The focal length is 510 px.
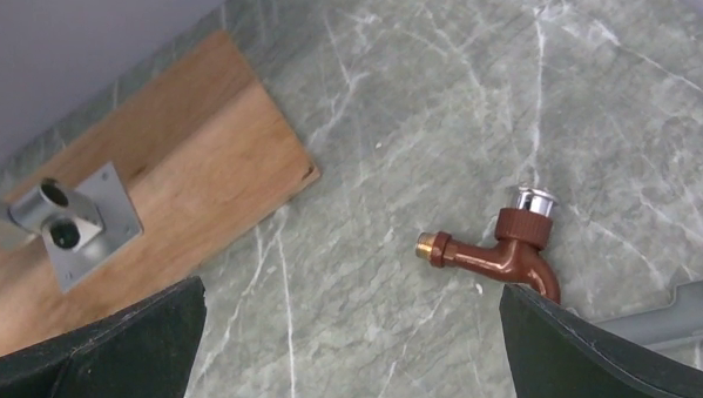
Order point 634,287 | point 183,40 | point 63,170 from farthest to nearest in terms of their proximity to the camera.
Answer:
1. point 183,40
2. point 63,170
3. point 634,287

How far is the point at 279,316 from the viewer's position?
41.8 centimetres

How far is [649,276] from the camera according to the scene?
336mm

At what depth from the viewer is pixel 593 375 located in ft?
0.275

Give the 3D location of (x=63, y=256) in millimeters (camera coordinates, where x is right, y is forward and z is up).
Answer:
(-281, 503, -57)

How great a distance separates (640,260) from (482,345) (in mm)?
124

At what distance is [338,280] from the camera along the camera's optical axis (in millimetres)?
412

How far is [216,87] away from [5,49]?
0.216 metres

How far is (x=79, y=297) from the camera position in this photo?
481mm

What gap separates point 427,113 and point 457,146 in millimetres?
43

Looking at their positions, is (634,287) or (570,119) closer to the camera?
(634,287)

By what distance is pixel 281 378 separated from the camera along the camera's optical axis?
39.7cm

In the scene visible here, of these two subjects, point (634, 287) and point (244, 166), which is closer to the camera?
point (634, 287)

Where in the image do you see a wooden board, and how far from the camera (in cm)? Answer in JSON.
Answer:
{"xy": [156, 174], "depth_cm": 50.6}

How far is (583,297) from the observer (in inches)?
13.58

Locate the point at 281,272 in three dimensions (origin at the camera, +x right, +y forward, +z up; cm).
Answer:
(-6.0, 43.3, -6.3)

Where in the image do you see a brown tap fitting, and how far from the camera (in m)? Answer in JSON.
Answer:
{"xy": [502, 250], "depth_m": 0.353}

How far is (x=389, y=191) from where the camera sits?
16.85 inches

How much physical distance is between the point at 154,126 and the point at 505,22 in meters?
0.356
